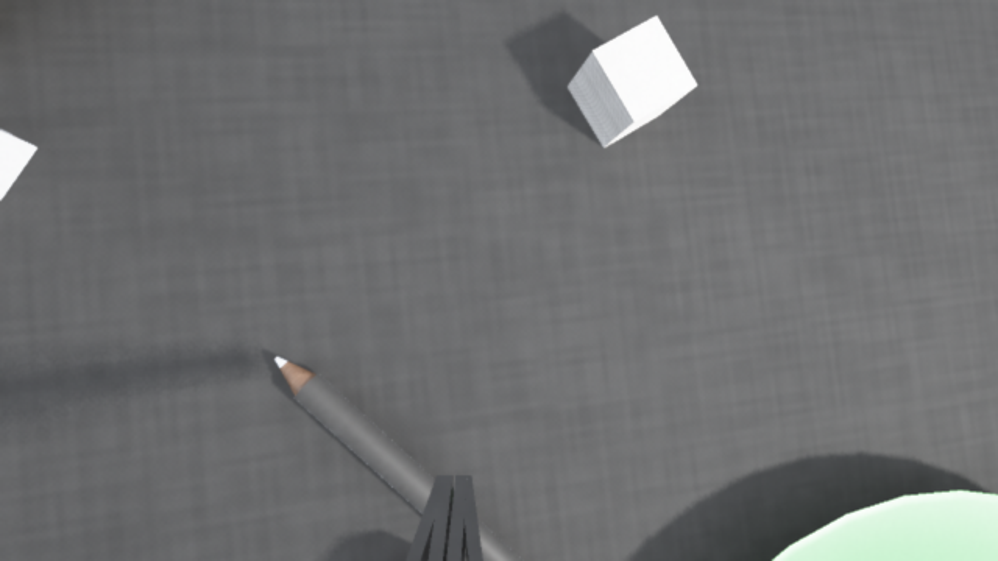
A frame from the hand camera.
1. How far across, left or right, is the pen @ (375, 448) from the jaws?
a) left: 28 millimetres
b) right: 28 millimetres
a) left: 28 millimetres
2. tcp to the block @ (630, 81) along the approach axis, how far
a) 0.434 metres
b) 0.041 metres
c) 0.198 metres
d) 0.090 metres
d) 0.090 metres
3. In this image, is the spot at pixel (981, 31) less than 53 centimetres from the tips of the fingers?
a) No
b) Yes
b) Yes
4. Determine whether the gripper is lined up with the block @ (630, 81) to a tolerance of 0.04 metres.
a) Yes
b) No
b) No
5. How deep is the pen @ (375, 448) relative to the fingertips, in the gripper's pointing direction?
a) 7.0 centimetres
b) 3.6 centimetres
b) 3.6 centimetres
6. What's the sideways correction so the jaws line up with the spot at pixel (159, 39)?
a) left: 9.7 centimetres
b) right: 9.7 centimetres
a) left: 9.7 centimetres
